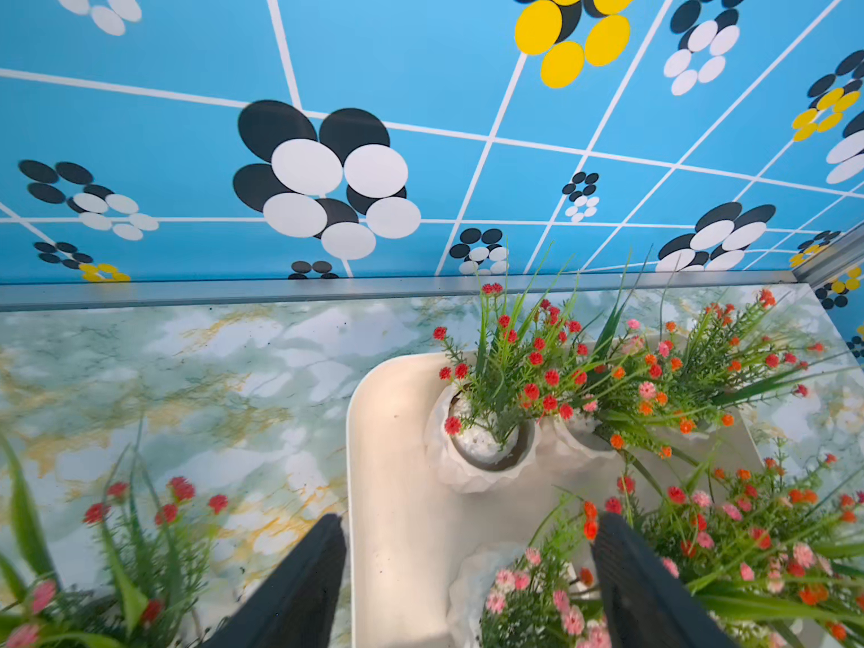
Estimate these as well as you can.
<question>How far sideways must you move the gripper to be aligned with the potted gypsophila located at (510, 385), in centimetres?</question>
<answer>3.4 cm to the right</answer>
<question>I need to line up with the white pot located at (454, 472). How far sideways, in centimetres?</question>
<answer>0.6 cm to the left</answer>
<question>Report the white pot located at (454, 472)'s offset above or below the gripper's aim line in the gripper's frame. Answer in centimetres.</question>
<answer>15.5 cm down</answer>
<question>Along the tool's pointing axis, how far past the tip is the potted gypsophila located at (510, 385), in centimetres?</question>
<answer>15.2 cm</answer>
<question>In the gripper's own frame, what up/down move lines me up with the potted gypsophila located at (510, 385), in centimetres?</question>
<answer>6.7 cm down</answer>
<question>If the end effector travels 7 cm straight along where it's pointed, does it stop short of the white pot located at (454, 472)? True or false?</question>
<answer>True</answer>
